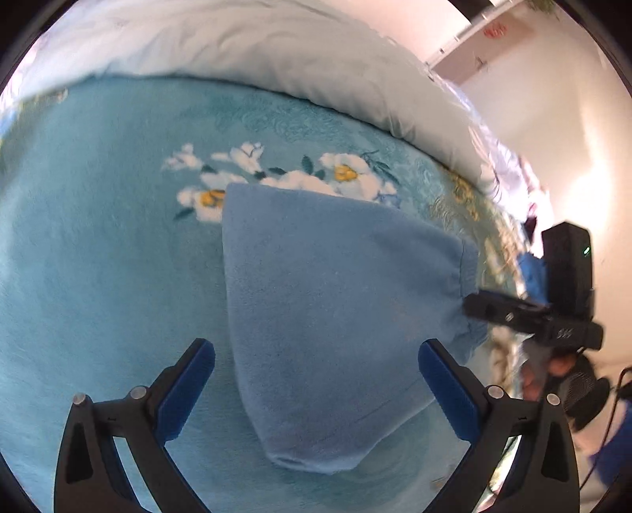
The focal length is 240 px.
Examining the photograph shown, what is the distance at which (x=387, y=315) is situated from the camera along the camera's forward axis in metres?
0.160

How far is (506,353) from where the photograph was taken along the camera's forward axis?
0.290 meters

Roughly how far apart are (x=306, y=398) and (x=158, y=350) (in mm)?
91

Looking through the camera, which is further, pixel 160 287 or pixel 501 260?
pixel 501 260

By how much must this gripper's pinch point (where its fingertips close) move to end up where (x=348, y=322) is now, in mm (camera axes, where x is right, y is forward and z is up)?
(20, 16, 3)

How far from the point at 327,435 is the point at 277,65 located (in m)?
0.337

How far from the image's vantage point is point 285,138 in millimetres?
212

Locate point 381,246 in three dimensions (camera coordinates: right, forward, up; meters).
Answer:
(0.048, 0.171, 0.017)

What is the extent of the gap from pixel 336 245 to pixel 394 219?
5.4cm

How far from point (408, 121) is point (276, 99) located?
18.5 cm

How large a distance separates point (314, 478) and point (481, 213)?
1.611ft

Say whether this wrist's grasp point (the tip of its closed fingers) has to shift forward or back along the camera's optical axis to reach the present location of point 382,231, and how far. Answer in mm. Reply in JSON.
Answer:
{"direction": "forward", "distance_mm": 41}

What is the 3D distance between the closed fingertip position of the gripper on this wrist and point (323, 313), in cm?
1.5

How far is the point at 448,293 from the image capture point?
0.603 ft

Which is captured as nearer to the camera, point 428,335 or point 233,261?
point 233,261

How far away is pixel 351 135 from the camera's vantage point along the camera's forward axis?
0.858ft

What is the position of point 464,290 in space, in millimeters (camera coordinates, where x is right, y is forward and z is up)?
(133, 187, -18)

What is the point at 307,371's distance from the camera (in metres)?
0.126

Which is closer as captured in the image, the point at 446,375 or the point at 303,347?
the point at 446,375

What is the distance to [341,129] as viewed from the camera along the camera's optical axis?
256mm

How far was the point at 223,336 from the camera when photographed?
0.448 ft

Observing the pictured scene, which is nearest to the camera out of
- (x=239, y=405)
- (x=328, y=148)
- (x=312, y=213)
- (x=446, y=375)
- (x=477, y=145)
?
(x=446, y=375)

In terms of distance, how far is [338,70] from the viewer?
0.223m

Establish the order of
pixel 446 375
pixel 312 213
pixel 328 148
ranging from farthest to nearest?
1. pixel 328 148
2. pixel 312 213
3. pixel 446 375

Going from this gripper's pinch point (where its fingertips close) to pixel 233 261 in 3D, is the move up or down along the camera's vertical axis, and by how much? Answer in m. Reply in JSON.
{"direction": "up", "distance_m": 0.040}

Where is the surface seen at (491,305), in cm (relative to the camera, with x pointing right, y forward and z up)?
(12.6, 13.9, -2.5)

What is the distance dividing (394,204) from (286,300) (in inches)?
7.06
